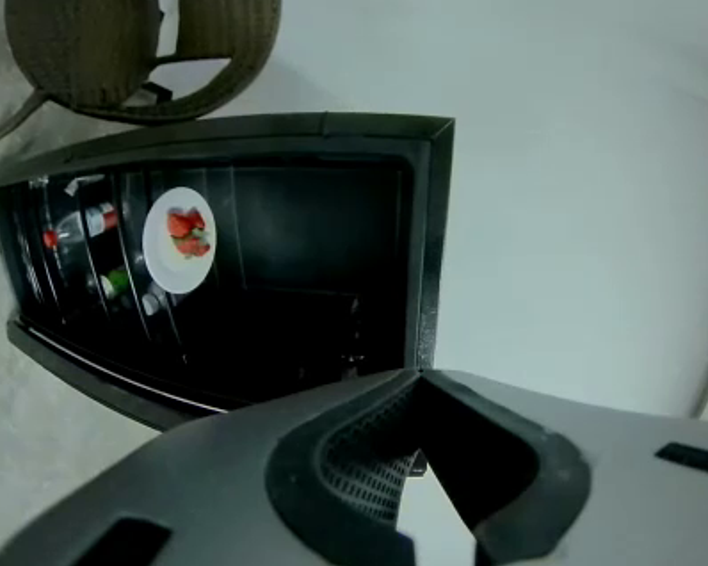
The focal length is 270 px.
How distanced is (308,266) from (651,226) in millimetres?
1178

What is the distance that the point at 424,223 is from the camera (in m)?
0.232

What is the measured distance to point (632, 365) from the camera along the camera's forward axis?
0.783 metres

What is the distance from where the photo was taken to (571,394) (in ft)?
2.873

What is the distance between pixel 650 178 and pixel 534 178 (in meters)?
0.497

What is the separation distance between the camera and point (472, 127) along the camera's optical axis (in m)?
0.647

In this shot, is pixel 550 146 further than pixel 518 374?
No

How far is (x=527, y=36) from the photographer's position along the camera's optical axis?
492 millimetres

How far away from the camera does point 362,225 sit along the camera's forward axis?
1.787 feet

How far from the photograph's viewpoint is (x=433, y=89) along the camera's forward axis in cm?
63.2

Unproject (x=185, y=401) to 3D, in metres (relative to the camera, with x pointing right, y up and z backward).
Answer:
(-0.261, -0.185, -0.390)

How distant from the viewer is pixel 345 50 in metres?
0.637

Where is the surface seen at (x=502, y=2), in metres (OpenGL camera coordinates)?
(0.410, 0.854, -0.464)

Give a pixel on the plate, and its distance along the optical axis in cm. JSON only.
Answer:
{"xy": [178, 239], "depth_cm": 37.5}

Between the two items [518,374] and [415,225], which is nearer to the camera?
[415,225]

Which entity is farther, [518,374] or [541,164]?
[518,374]

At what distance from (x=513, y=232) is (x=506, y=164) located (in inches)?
8.48

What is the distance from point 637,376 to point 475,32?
5.127 feet
